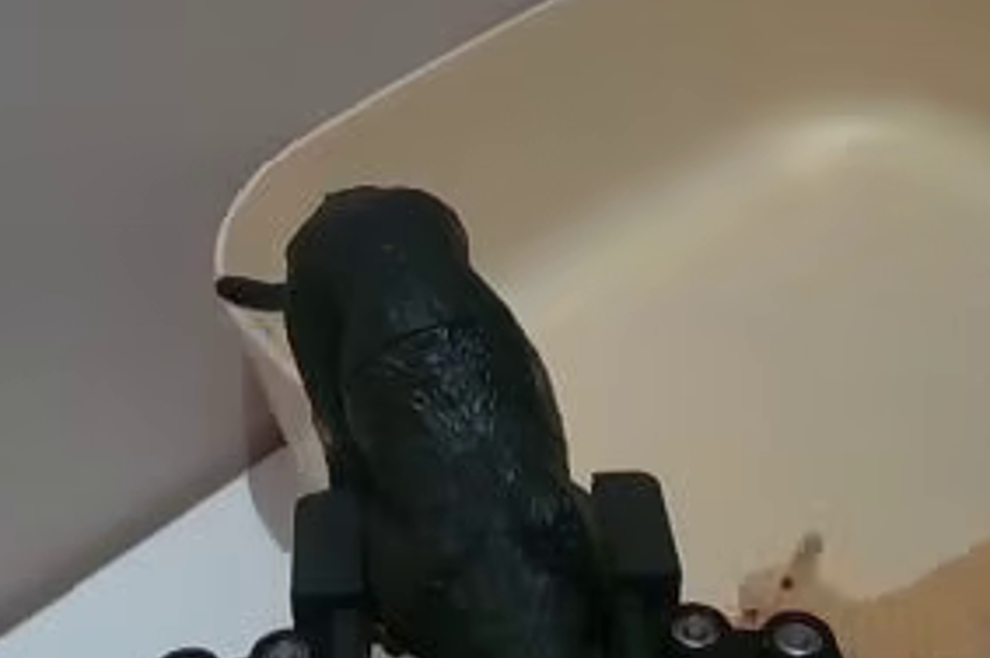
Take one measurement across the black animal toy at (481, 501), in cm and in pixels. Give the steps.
Physical size ≈ 2.6 cm
Edges: (362, 537), (573, 474)
Size in pixels = √((573 − 362)² + (537 − 474)²) = 220 px
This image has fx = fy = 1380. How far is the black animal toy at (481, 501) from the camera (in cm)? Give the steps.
Depth = focal length × physical size / size in pixels = 1380 × 2.6 / 220 = 16.3 cm
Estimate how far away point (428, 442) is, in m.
0.166
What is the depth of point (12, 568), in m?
0.338
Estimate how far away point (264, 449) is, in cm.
37.7
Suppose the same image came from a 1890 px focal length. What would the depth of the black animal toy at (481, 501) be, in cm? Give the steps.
Depth = focal length × physical size / size in pixels = 1890 × 2.6 / 220 = 22.3 cm
